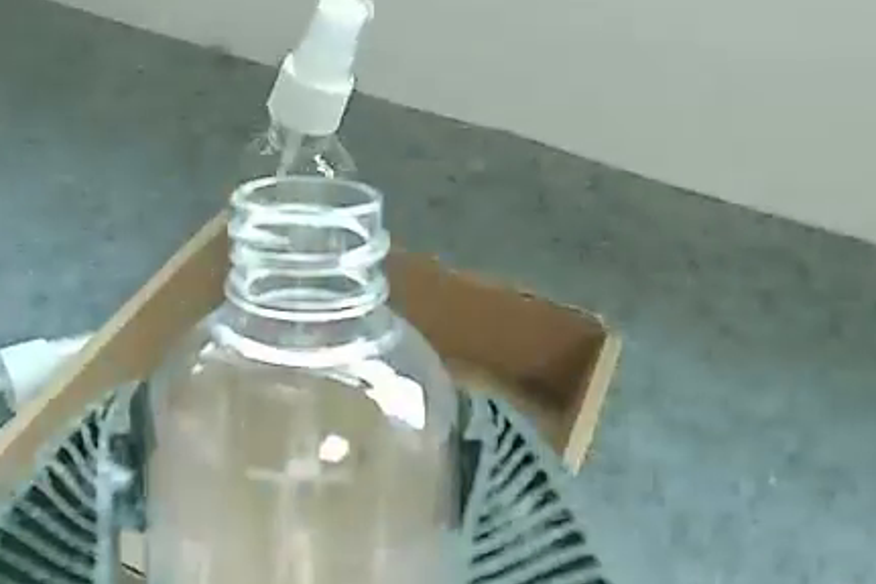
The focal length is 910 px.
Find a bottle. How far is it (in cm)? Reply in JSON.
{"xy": [301, 450], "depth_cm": 11.0}
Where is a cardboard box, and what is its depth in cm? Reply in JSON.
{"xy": [541, 353], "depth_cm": 33.7}
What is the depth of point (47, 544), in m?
0.095
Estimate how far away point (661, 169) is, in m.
0.455
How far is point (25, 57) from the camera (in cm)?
49.1
